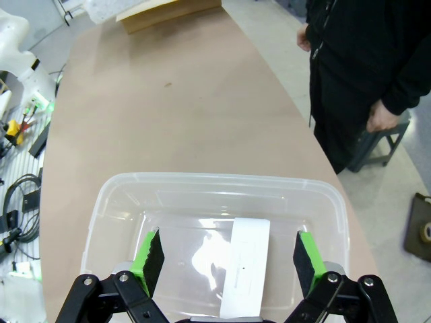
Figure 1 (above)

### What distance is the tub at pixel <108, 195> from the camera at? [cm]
32.4 cm.

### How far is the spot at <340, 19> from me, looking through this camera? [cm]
43.3 cm.

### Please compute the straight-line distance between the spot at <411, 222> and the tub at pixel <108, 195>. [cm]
152.3 cm.

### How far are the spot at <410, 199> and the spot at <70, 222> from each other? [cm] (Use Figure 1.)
165.4 cm.

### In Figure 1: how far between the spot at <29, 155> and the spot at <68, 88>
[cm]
32.9 cm.

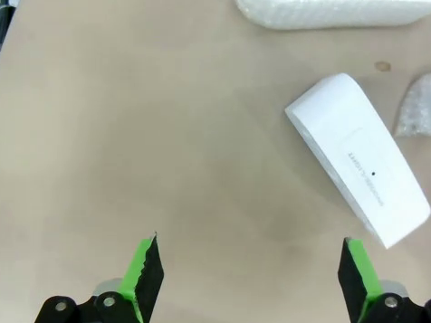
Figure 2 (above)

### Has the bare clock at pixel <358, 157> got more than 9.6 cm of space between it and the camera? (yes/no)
Yes.

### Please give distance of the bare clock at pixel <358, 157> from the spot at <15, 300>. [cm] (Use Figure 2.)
39.8 cm.

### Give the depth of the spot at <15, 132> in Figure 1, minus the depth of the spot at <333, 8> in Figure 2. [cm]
52.7 cm.

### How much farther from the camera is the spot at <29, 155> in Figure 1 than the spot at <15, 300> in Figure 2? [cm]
40.1 cm.

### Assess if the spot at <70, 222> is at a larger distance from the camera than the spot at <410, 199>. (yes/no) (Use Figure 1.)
No.

